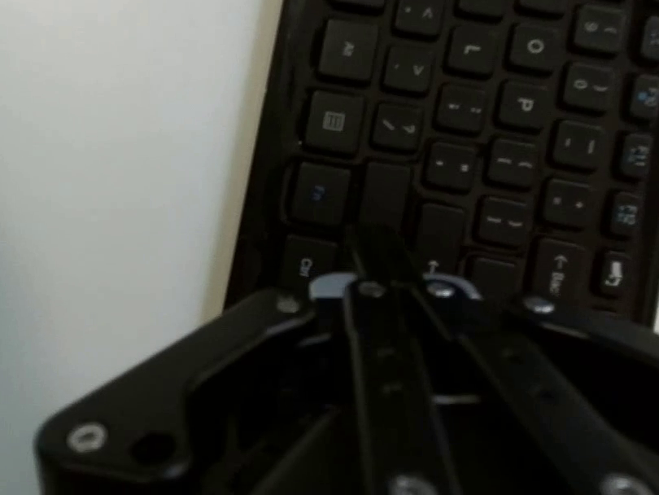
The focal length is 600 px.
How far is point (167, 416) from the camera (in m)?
0.09
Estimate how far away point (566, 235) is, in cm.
19.2
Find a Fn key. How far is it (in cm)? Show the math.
Location: (319, 194)
Endpoints: (314, 225), (325, 166)
Span in pixels = √((325 − 314)² + (225 − 166)²) = 60 px
True span ≈ 1.9 cm
Depth = focal length × true span ÷ span in pixels = 600 × 1.9 ÷ 60 = 19.0 cm
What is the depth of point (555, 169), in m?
0.19
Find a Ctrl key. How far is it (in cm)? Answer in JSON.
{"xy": [306, 259], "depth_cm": 19.2}
